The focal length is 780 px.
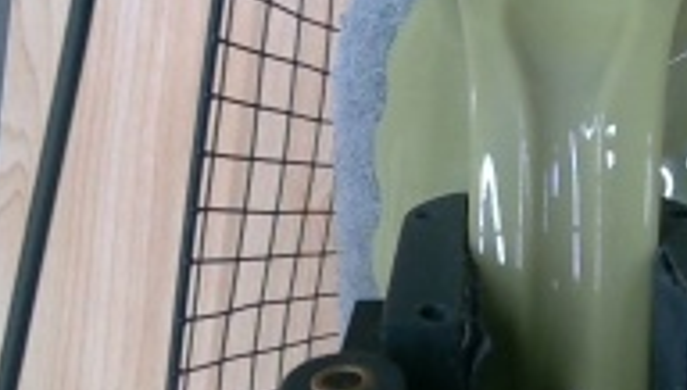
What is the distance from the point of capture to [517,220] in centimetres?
8.5

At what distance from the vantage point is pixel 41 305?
345mm

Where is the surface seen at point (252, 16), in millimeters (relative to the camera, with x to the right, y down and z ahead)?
(-30, -62, 282)

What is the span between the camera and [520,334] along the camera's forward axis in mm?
85

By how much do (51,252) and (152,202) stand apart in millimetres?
60

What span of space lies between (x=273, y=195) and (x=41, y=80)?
13.1 centimetres

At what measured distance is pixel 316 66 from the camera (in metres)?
0.266

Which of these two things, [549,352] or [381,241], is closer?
[549,352]

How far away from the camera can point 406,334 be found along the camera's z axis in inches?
2.95

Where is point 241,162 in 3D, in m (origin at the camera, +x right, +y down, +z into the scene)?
(-0.034, -0.011, 0.284)

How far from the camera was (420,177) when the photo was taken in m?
0.107

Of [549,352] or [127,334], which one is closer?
[549,352]

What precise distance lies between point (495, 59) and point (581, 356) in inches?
1.35

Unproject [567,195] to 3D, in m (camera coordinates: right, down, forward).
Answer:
(0.024, 0.000, 0.082)

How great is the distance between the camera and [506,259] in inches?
3.36

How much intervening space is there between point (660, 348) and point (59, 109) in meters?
0.109

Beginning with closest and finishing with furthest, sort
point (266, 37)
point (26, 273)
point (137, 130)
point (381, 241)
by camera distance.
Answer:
point (381, 241) < point (26, 273) < point (266, 37) < point (137, 130)

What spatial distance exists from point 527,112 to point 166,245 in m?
0.239

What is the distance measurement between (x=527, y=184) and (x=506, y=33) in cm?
1.7

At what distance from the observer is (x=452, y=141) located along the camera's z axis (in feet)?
0.333

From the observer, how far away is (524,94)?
0.084m

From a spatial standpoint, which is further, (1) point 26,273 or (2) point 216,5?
(2) point 216,5

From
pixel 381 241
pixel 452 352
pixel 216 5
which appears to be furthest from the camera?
pixel 216 5
